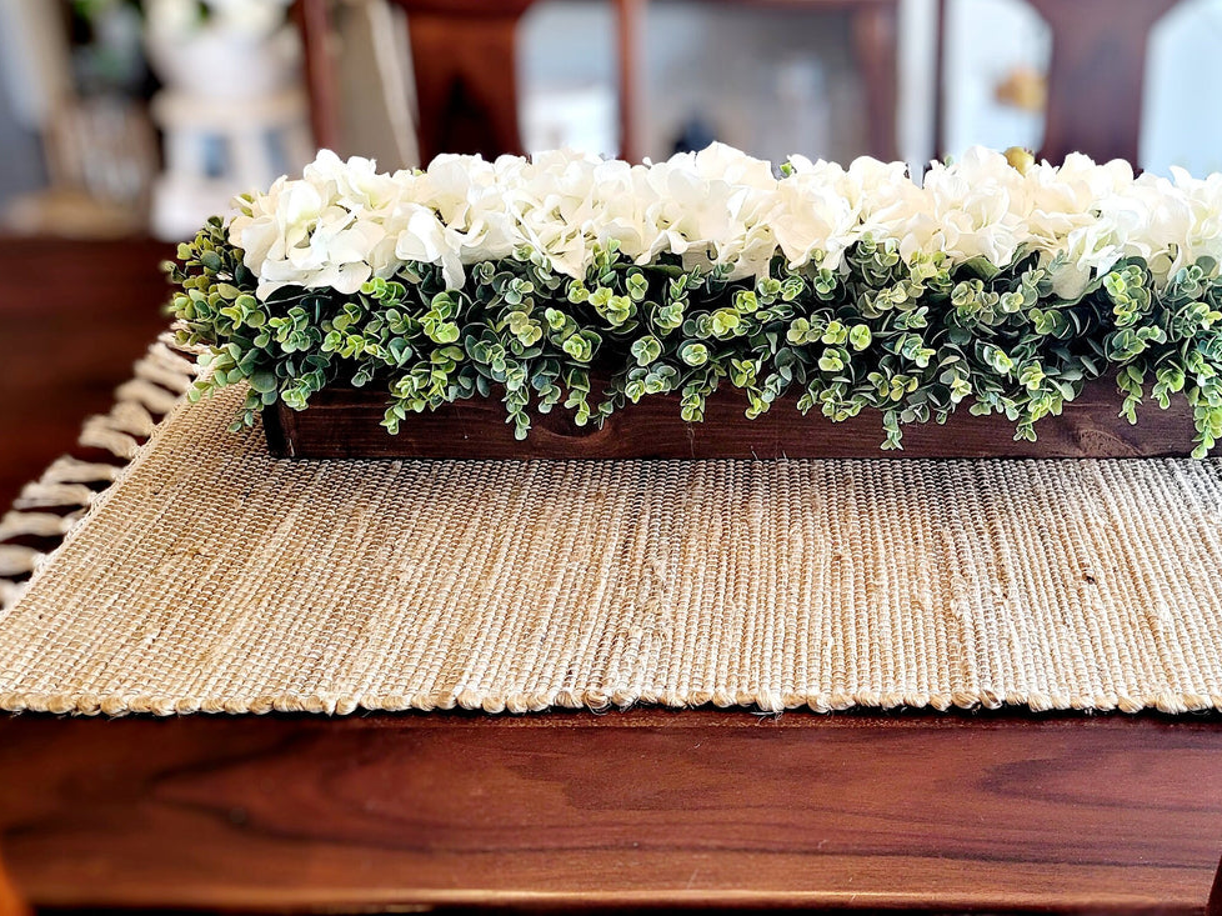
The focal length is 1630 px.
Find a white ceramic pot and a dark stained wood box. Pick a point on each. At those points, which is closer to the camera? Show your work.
White ceramic pot: at (225, 63), depth ≈ 274.3 cm
Dark stained wood box: at (732, 431), depth ≈ 100.2 cm
Comparison: 100.2 < 274.3
Closer: dark stained wood box
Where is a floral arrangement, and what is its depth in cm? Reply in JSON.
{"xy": [765, 290], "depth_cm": 92.0}
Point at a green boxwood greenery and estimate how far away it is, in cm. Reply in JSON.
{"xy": [772, 335], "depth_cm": 93.6}
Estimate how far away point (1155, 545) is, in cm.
94.0
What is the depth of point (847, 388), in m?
0.954
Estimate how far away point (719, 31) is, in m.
3.247
